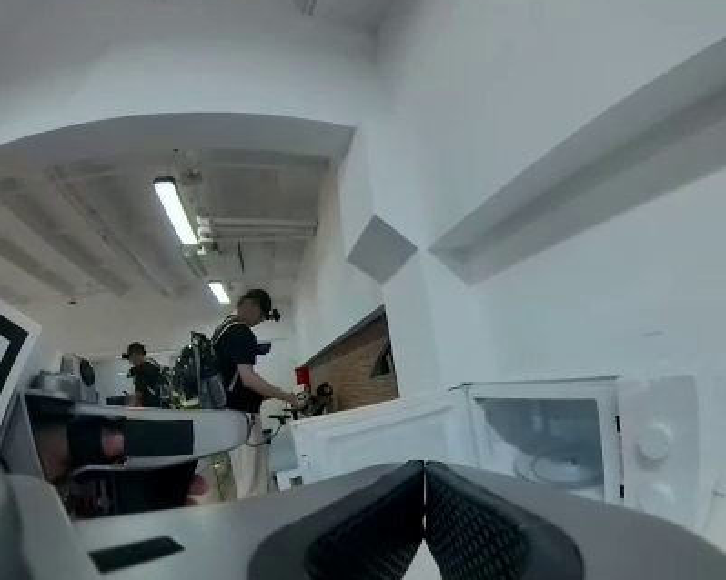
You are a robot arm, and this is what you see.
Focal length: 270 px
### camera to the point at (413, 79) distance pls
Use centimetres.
104.4 centimetres

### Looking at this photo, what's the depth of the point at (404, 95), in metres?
1.122 metres

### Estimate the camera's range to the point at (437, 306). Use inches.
36.4 inches

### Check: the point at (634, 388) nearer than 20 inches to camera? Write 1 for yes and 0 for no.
1

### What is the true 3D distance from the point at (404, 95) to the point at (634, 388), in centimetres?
136.1 centimetres

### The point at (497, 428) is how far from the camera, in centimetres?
52.1 centimetres

